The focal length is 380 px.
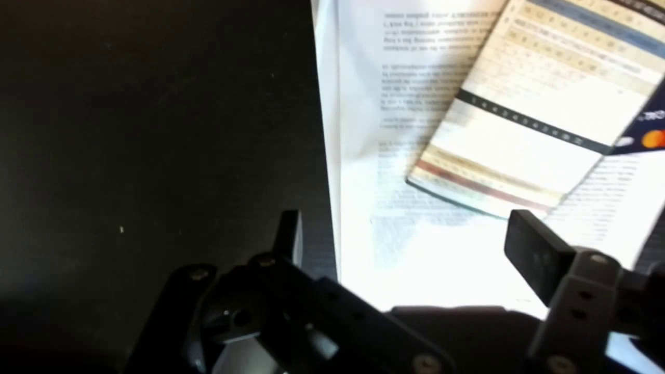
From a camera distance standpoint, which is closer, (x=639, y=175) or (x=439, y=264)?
(x=639, y=175)

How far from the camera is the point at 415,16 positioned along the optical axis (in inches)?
8.09

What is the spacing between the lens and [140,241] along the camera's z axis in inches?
12.04

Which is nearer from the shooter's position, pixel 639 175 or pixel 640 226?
pixel 639 175

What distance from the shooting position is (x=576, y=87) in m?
0.205

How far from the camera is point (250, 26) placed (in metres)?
0.214

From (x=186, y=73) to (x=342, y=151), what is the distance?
107 mm

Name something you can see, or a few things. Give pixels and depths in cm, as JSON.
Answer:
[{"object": "booklet", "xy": [535, 111], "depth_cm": 21.4}]

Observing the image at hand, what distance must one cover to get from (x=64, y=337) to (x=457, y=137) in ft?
1.365

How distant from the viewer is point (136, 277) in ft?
1.077

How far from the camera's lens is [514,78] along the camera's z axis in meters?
0.206

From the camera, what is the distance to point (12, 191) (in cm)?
28.5

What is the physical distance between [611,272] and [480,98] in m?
0.128

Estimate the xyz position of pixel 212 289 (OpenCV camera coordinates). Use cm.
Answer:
(-3.3, 2.7, 10.2)

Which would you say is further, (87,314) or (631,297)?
(87,314)

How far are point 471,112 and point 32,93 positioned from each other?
0.893ft

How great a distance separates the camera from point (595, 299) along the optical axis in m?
0.092

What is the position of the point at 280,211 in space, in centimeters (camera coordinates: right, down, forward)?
(-4.0, 1.7, 28.3)
